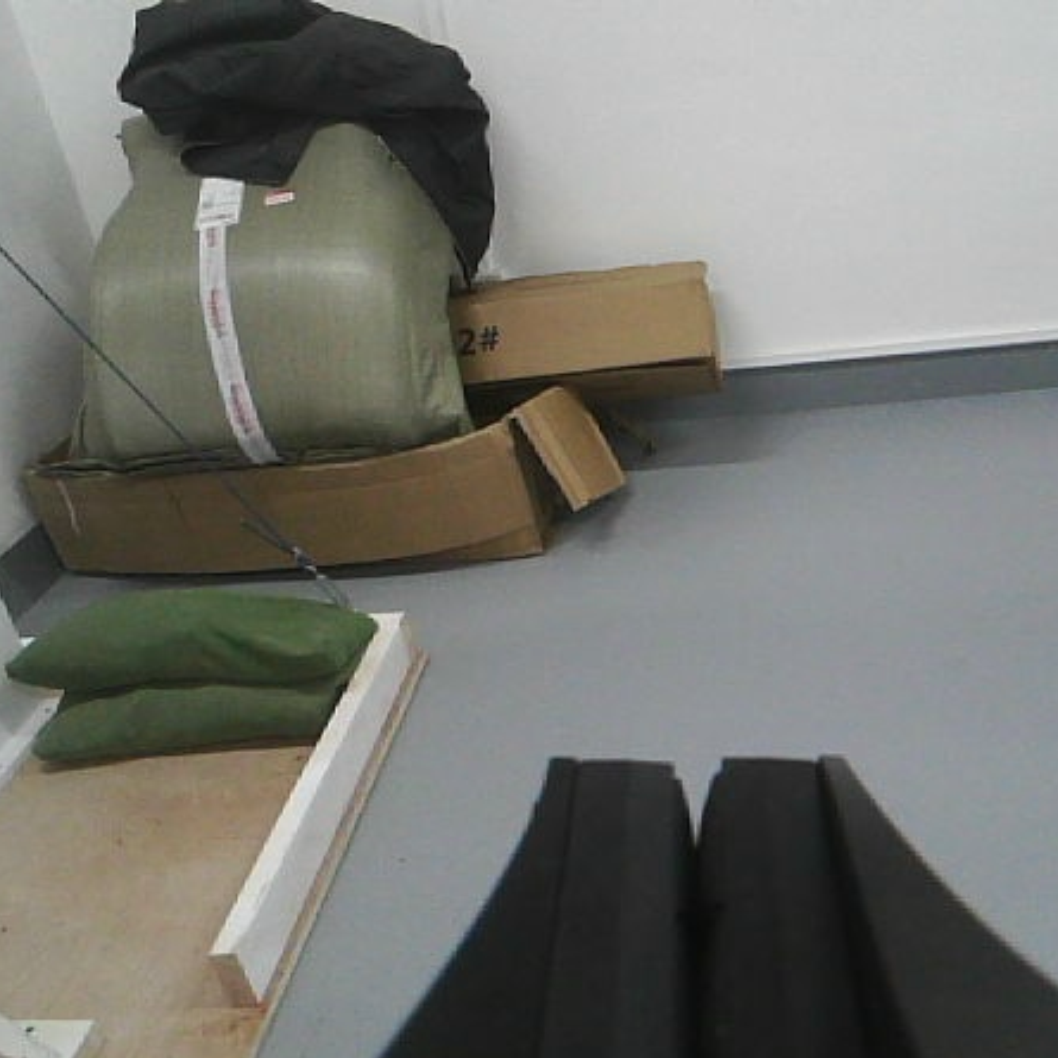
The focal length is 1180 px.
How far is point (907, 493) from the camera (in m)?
2.14
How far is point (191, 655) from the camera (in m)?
1.61
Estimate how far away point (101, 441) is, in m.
1.93
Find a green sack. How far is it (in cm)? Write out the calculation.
Position in the image: (143, 635)
Edges: (189, 590), (192, 681)
Apparent size = √((192 − 189)² + (681 − 590)²) = 91 px
Real size ≈ 12.5 cm
Distance = focal length × real size ÷ apparent size = 1180 × 12.5 ÷ 91 = 162.1 cm
